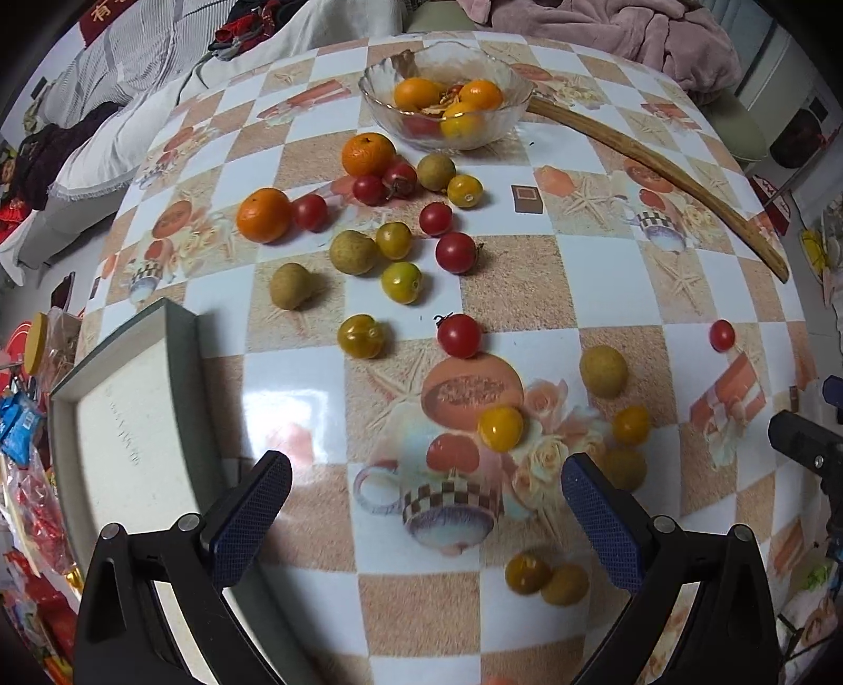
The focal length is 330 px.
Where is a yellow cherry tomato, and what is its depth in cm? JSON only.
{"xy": [501, 424], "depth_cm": 14.7}
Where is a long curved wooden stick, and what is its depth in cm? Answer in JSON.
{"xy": [619, 141], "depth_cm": 19.7}
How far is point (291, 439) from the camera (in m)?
0.17
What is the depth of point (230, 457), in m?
0.16
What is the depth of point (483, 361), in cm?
17.0
